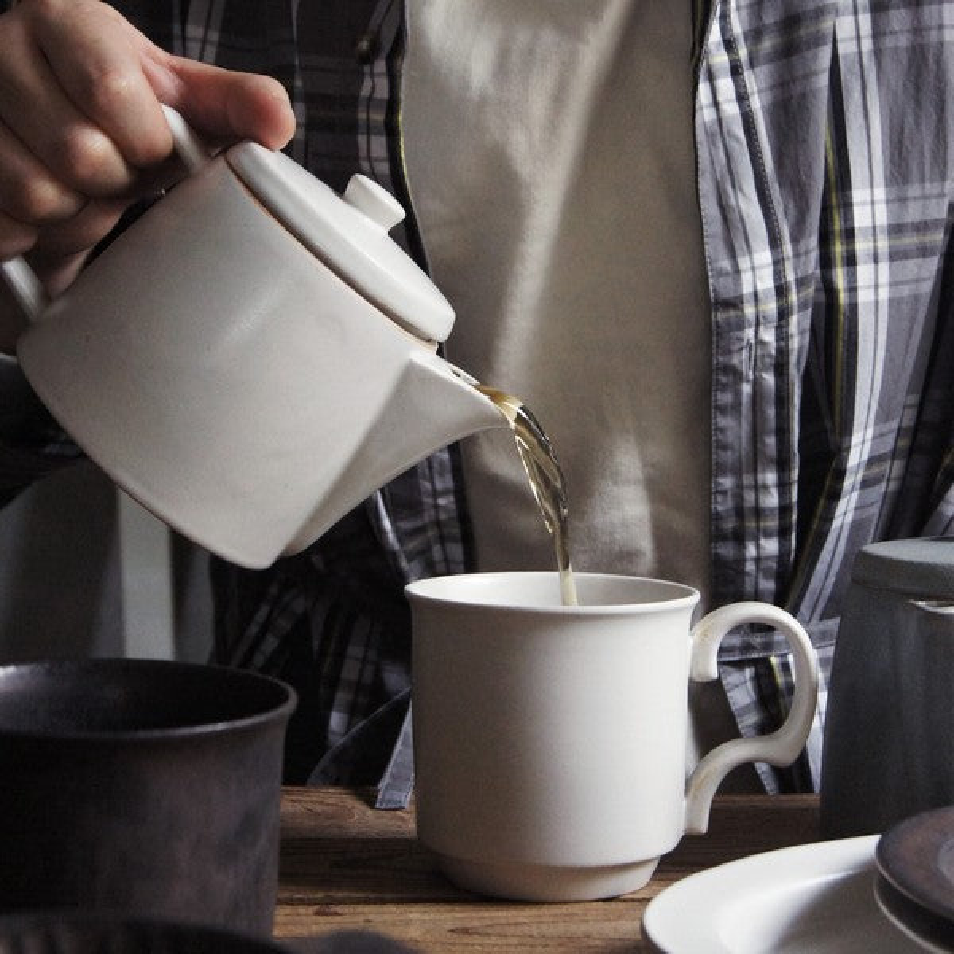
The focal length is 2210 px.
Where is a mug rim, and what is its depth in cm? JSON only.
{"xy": [509, 604], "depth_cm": 62.1}
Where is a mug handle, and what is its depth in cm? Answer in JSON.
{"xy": [752, 744], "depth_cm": 67.2}
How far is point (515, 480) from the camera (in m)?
0.841
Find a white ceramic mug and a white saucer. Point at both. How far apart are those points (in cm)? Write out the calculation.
White ceramic mug: at (573, 729), depth: about 61.5 cm
White saucer: at (779, 905), depth: about 57.9 cm
Gap in the image plane: about 6.7 cm
Depth gap = 61.5 - 57.9 = 3.6 cm
Total distance = sqrt(gap in the image plane^2 + depth gap^2) = sqrt(6.7^2 + 3.6^2) = 7.6 cm
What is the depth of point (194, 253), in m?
0.590
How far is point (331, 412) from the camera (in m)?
0.594
